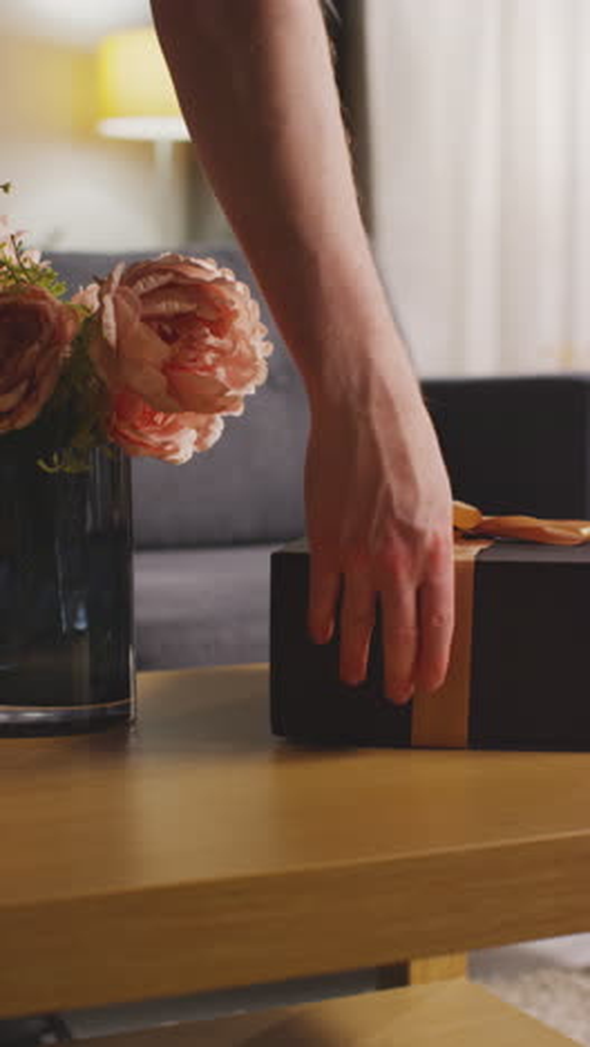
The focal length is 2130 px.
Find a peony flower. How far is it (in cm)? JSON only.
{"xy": [179, 336], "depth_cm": 119.2}
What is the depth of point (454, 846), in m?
0.994
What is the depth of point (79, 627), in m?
1.225
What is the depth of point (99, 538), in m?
1.222
